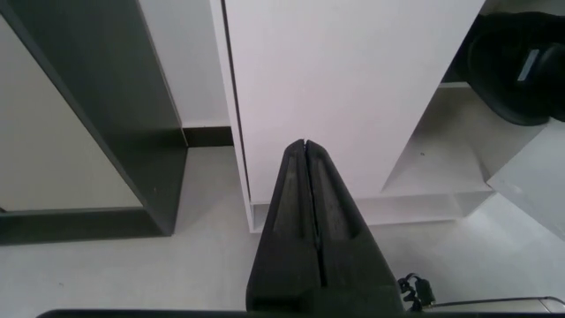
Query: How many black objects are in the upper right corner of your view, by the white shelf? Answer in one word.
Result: One
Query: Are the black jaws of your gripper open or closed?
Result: They are closed, with their tips together.
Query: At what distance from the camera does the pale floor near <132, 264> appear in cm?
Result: I'd estimate 54.9 cm.
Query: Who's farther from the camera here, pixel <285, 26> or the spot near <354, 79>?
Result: The more distant is the spot near <354, 79>.
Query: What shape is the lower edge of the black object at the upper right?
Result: Its lower edge is rounded.
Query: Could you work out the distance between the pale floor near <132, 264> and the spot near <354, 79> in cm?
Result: I'd say 52.0 cm.
